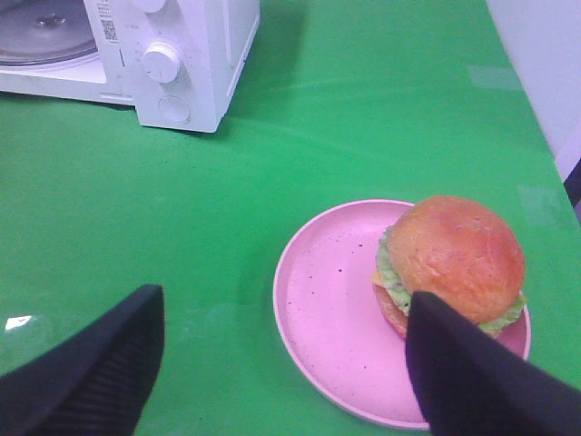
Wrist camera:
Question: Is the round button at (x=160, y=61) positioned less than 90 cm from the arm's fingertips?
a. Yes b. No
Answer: a.

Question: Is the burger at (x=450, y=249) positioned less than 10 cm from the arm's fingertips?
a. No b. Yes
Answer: a.

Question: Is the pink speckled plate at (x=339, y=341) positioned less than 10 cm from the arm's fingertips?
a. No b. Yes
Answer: a.

